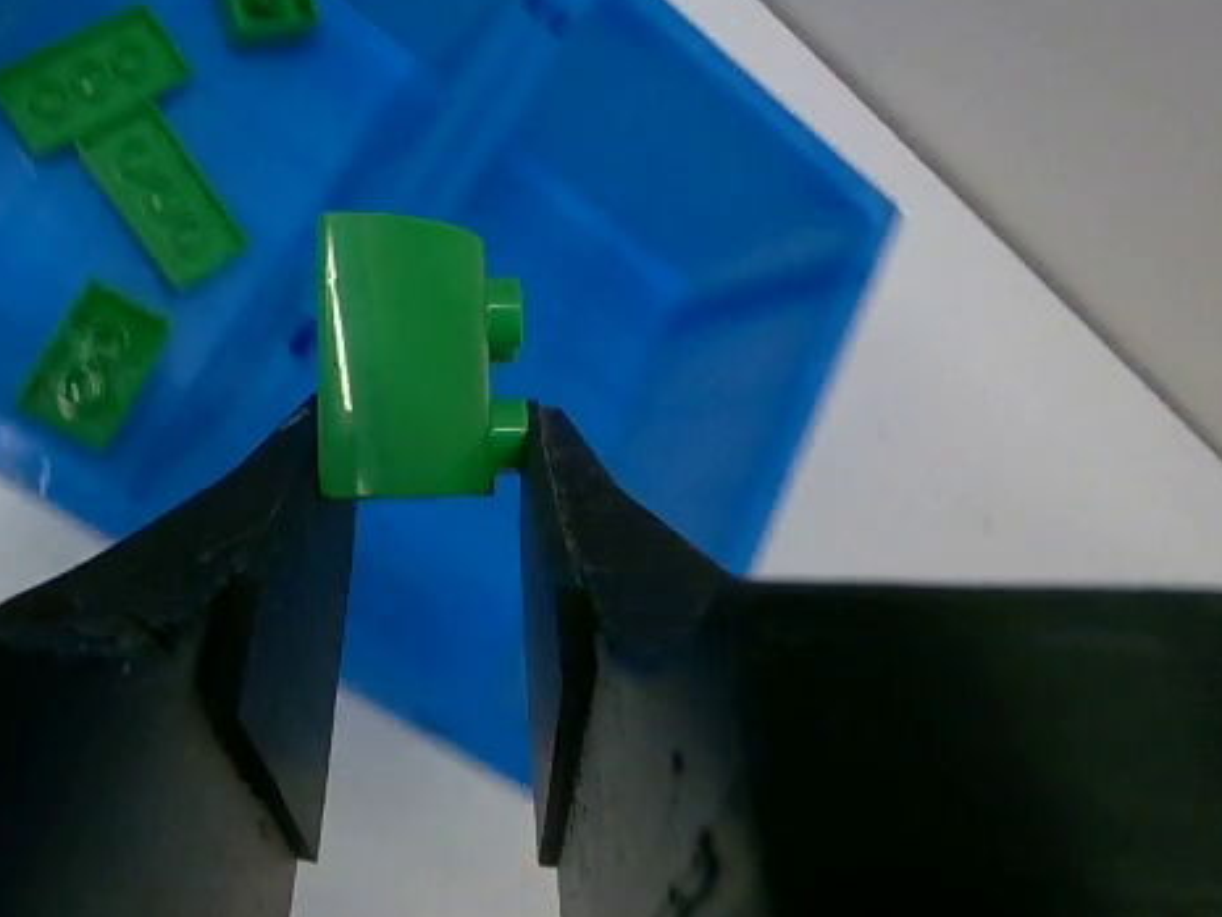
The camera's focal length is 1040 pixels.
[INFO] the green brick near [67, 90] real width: 31 millimetres
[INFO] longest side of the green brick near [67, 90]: 62 millimetres
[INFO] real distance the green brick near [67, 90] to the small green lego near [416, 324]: 277 millimetres
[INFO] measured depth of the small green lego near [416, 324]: 126 millimetres
